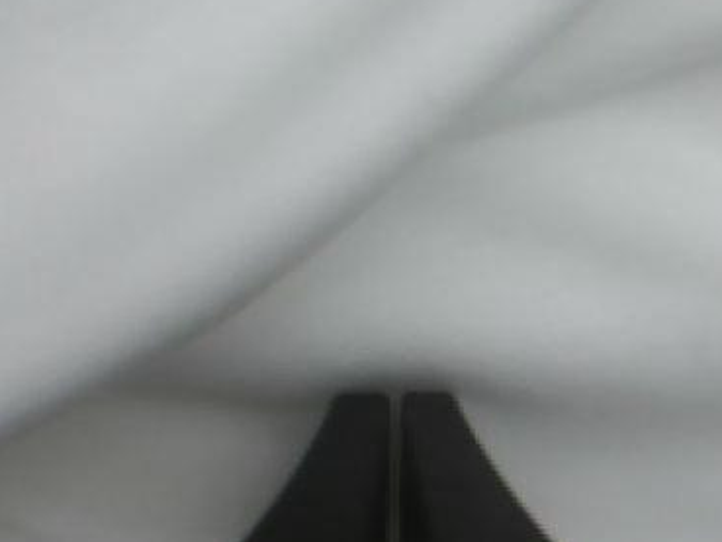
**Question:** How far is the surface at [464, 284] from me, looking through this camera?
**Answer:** 12.6 centimeters

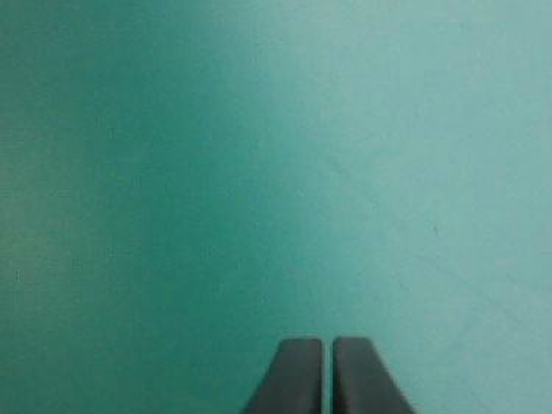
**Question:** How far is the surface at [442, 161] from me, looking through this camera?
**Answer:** 22.7 centimeters

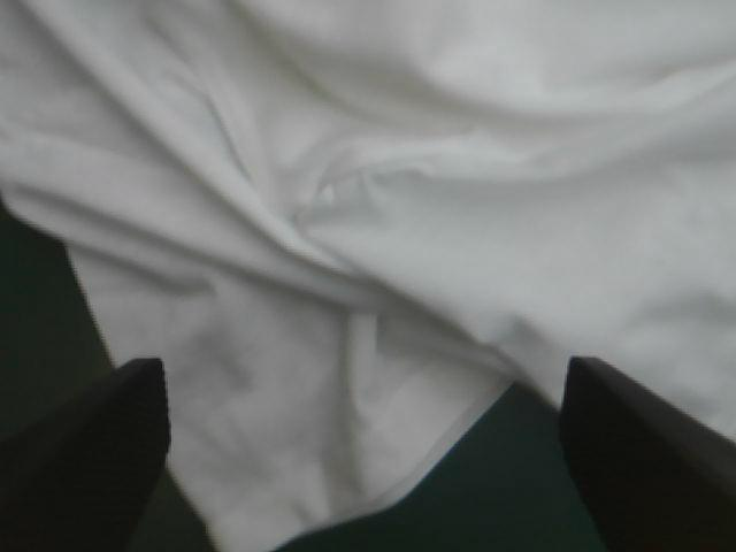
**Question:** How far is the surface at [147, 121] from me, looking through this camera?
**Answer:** 20.5 centimeters

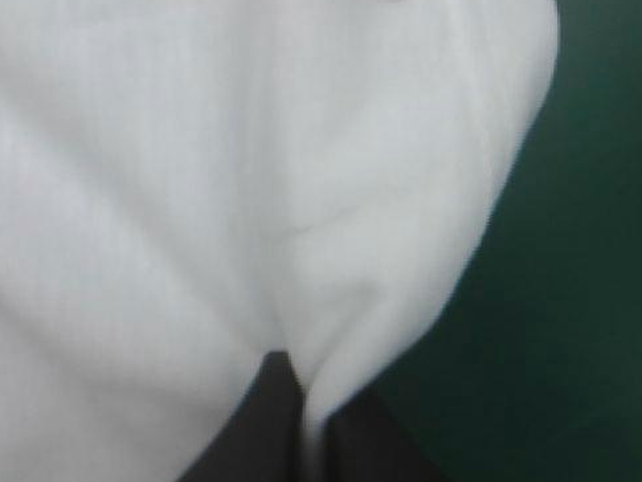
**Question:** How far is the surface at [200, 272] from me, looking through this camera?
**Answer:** 13.7 centimeters

